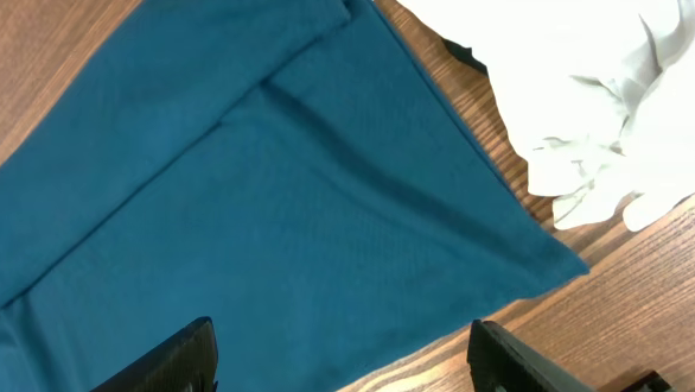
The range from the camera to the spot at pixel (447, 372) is 30 centimetres.
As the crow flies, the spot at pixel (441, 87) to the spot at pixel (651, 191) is 14 centimetres.
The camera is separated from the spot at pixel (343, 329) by 32 centimetres.
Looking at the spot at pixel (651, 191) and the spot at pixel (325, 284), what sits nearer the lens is the spot at pixel (651, 191).
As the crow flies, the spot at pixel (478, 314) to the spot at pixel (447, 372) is 6 centimetres.
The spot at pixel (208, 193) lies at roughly 33 centimetres from the camera.
